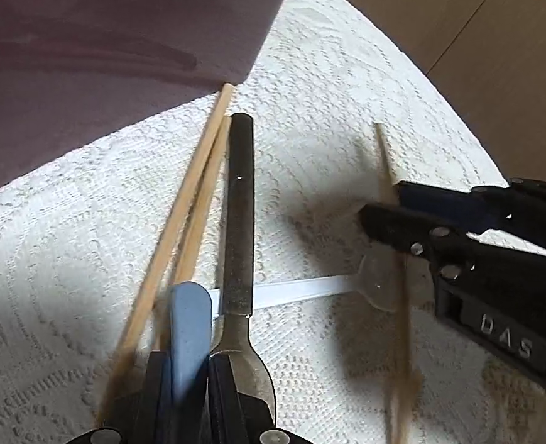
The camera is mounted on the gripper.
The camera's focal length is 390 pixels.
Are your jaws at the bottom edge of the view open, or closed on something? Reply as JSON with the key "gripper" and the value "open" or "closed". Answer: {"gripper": "closed"}
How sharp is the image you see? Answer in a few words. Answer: Somewhat soft and slightly blurry
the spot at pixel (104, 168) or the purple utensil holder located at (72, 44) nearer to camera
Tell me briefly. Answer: The purple utensil holder located at (72, 44) sits closer.
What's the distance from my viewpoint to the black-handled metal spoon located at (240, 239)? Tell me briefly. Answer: It's about 161mm away.
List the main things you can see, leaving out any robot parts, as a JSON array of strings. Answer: ["dark purple box-like object", "thin wooden sticks", "metal spoon with dark handle", "white plastic utensil", "grey-blue rounded handle", "white textured tablecloth"]
